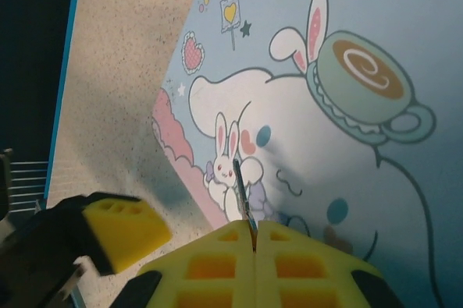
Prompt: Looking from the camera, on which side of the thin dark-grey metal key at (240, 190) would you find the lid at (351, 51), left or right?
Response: right

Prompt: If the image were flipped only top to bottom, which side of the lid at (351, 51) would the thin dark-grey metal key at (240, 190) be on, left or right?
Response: left

